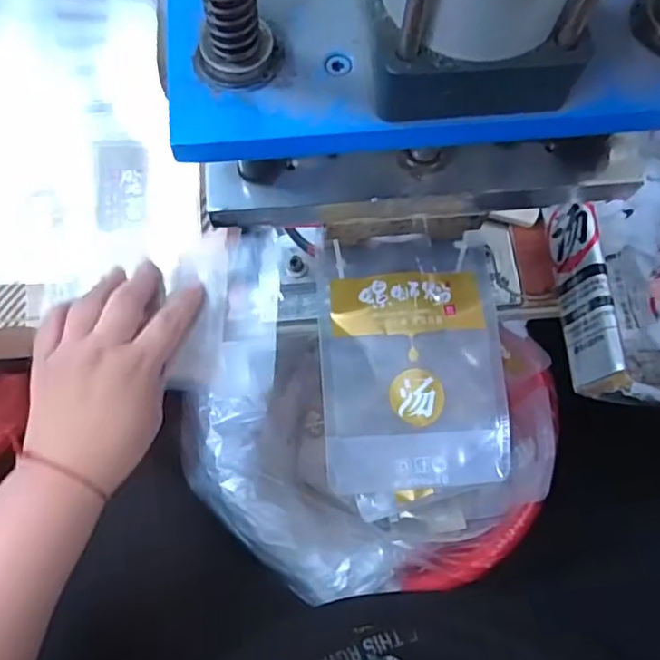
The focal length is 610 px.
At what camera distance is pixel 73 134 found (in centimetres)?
47.4

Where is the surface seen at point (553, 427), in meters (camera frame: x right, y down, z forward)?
(0.224, 0.097, 0.620)

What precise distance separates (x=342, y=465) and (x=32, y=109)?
14.71 inches

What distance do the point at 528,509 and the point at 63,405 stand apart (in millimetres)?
451

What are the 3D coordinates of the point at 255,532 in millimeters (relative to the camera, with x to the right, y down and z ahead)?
(-71, 191, 577)

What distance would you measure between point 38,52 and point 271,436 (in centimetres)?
39.8

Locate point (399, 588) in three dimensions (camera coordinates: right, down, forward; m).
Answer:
(0.064, 0.242, 0.578)

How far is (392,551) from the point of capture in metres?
0.582

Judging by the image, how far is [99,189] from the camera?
18.40 inches

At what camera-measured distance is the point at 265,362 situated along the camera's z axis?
0.619 meters

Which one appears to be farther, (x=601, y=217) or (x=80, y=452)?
(x=601, y=217)

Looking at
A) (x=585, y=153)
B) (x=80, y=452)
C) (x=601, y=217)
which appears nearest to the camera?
(x=585, y=153)

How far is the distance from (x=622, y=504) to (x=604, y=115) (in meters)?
0.364

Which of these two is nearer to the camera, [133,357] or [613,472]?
[133,357]

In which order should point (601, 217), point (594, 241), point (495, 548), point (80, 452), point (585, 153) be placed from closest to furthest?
1. point (585, 153)
2. point (80, 452)
3. point (594, 241)
4. point (601, 217)
5. point (495, 548)

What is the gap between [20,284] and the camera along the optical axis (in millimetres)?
454

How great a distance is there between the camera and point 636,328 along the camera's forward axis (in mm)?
442

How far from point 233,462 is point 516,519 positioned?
28.5 centimetres

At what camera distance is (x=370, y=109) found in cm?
23.5

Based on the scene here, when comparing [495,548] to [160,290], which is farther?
[495,548]

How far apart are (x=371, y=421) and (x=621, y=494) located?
0.256 metres

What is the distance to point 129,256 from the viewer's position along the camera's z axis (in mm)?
462

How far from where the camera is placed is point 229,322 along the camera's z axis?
0.458 meters
